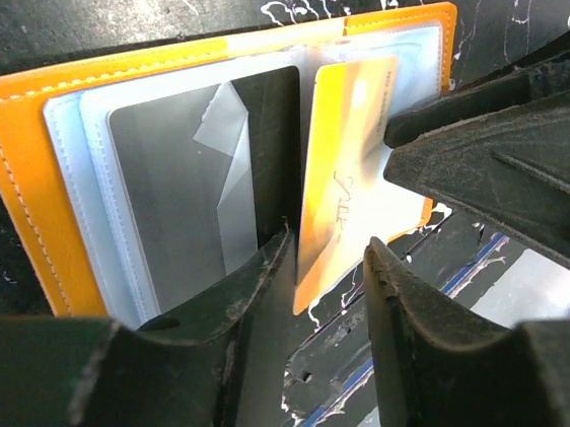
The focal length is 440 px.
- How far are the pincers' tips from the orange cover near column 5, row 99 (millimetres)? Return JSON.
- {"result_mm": 96}
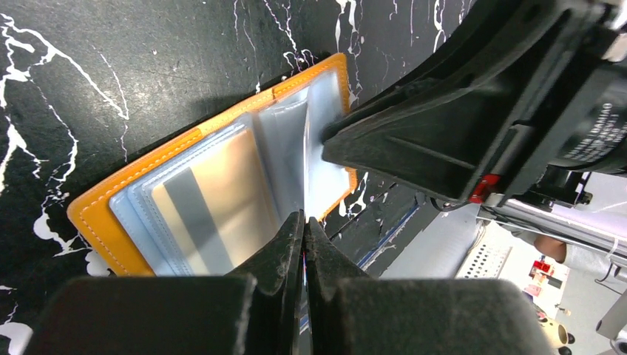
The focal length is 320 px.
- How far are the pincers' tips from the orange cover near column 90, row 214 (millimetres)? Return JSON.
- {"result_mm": 84}
